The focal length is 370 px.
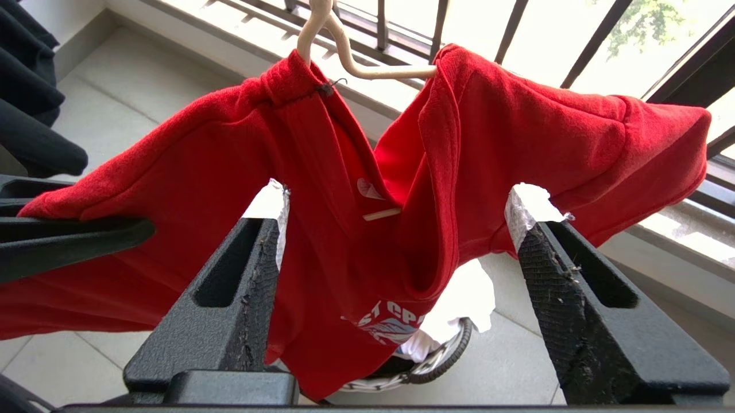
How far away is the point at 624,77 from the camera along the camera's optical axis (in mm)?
618

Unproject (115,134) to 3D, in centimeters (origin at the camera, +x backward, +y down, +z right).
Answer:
(-114.2, -23.2, -78.8)

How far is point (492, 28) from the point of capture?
65.4 cm

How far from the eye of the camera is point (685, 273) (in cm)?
70.3

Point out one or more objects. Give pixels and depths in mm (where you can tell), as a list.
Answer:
- small round white-rimmed laundry basket (442, 361): 550 mm
- thin white wire hanger (344, 60)

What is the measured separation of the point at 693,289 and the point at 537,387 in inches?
14.55

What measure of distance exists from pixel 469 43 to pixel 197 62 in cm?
91.8

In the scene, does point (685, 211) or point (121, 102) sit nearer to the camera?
point (685, 211)

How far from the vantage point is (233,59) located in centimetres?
102.7

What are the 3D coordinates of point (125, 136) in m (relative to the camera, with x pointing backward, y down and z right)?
(-1.136, -0.223, -0.753)

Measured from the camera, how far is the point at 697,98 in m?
0.546

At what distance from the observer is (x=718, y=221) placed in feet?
2.065

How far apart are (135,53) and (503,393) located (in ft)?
4.938

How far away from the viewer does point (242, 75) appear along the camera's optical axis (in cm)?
108.0

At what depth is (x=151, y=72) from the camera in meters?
1.217

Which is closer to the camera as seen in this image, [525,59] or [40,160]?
[40,160]

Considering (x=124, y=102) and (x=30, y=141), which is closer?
(x=30, y=141)

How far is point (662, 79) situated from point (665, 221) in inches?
9.67
